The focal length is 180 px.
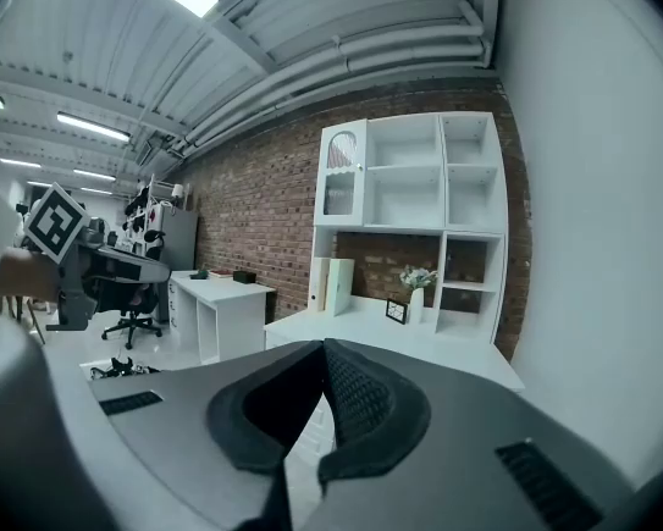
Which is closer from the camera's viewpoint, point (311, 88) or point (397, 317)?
point (397, 317)

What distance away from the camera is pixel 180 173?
2.676m

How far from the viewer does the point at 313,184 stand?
142.3 cm

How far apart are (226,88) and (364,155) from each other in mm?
2037

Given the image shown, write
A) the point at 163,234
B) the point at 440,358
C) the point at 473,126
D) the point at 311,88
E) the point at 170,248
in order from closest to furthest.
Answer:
the point at 440,358 → the point at 473,126 → the point at 311,88 → the point at 163,234 → the point at 170,248

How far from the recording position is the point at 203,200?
2196mm

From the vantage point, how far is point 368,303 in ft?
3.876

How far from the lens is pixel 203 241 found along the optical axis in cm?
217.7

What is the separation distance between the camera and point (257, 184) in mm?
1707

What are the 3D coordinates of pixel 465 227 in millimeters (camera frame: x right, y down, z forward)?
(625, -165, 743)

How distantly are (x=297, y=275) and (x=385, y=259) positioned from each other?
72.0 cm

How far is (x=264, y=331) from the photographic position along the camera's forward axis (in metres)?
1.540

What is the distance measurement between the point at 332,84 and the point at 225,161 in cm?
163.7

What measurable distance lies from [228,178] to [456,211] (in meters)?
2.328

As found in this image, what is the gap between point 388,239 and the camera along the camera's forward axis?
3.897 feet

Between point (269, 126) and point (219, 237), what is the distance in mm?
1414

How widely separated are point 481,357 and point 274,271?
5.087ft

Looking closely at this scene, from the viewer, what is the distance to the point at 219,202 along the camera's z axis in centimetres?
200.5

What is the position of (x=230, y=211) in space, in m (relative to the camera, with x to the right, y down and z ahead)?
(-1.164, -0.602, 1.902)

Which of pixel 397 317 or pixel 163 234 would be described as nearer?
pixel 397 317

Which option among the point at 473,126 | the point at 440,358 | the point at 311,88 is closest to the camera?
the point at 440,358

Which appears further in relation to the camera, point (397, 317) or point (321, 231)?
point (321, 231)

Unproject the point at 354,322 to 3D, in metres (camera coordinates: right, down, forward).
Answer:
(0.122, 0.303, 0.961)
